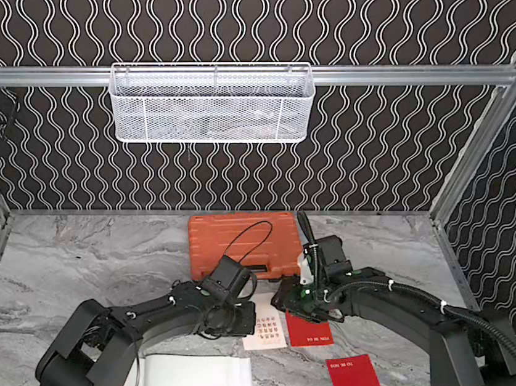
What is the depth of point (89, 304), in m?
0.577
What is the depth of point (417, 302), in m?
0.620
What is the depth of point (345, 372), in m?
0.949
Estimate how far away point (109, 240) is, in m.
1.186
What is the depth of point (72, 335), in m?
0.565
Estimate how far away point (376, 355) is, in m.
0.971
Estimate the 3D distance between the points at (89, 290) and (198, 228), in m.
0.305
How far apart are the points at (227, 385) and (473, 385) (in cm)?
49.0
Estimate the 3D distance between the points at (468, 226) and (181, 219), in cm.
72.4
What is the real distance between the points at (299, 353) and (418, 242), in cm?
47.4
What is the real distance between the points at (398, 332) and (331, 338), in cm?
38.5
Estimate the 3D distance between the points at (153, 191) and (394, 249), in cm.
63.8
